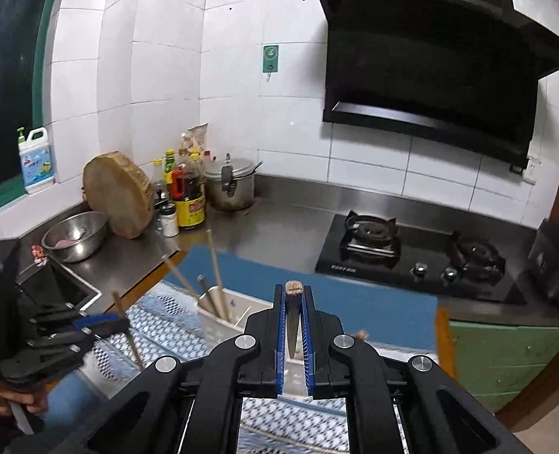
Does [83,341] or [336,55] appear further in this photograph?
[336,55]

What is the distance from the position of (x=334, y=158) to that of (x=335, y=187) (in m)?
0.124

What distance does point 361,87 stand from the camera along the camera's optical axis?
79.5 centimetres

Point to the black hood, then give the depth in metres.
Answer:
[423, 55], 0.650 metres

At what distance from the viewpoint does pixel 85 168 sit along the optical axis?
75.0cm

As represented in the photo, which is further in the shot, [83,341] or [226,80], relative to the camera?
[226,80]

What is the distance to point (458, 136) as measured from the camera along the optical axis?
752mm

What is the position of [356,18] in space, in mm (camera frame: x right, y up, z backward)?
(255, 714, -626)

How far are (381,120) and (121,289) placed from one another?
1.025 metres

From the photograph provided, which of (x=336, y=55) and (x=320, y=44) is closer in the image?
(x=336, y=55)

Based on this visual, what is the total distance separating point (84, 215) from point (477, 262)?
1.479 meters

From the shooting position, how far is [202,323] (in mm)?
358

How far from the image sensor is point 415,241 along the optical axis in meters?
0.874

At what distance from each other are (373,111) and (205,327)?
0.896m

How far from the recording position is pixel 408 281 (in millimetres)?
668

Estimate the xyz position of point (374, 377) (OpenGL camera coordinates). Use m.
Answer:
(0.027, -0.044, -0.061)

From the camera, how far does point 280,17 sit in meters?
0.819

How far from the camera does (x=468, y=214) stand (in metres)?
0.878
